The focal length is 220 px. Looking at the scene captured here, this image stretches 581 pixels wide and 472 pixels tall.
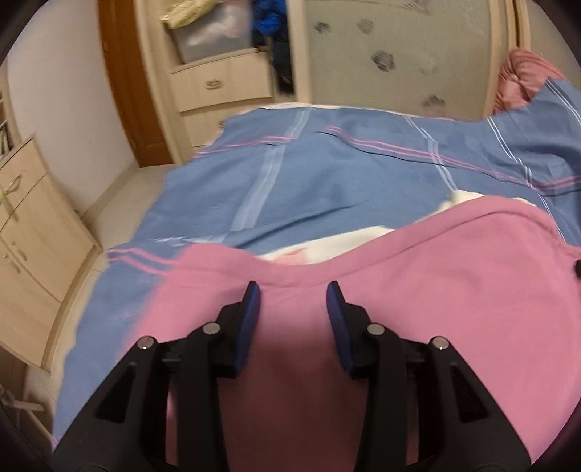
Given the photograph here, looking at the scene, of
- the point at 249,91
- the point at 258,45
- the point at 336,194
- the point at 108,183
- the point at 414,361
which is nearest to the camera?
the point at 414,361

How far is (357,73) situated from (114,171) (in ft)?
5.86

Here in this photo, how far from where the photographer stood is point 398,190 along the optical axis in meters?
0.28

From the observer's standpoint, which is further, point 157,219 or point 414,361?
point 157,219

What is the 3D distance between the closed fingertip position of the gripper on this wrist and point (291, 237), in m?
0.10

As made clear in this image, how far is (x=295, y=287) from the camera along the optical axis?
0.13 metres

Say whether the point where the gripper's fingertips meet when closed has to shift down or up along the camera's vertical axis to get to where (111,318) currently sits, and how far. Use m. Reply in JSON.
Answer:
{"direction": "down", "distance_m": 0.054}

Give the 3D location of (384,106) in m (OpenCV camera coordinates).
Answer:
(0.339, -0.457, 0.674)

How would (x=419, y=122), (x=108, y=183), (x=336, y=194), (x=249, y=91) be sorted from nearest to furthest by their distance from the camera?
1. (x=336, y=194)
2. (x=419, y=122)
3. (x=249, y=91)
4. (x=108, y=183)

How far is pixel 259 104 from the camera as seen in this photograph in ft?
2.56

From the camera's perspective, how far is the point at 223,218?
263 millimetres

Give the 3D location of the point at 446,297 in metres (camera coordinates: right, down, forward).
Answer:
(0.091, 0.039, 0.104)

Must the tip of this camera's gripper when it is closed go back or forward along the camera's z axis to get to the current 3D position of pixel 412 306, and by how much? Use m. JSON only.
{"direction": "back", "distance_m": 0.026}

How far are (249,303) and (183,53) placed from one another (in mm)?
1048

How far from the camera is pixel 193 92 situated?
0.74 metres

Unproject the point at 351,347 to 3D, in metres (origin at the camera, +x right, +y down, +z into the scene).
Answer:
(0.021, 0.041, 0.069)

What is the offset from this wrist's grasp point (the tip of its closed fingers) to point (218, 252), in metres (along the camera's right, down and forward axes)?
(-0.052, -0.020, 0.024)

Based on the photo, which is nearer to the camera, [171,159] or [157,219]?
[157,219]

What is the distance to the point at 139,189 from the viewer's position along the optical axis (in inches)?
52.53

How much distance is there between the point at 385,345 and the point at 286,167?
11.67 inches

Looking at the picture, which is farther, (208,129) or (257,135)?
(208,129)

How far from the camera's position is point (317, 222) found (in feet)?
0.80

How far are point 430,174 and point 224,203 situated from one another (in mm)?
329

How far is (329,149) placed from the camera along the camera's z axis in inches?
13.66

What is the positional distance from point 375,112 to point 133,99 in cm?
166.7

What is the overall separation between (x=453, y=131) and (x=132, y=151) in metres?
2.11

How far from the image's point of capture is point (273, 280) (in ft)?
0.44
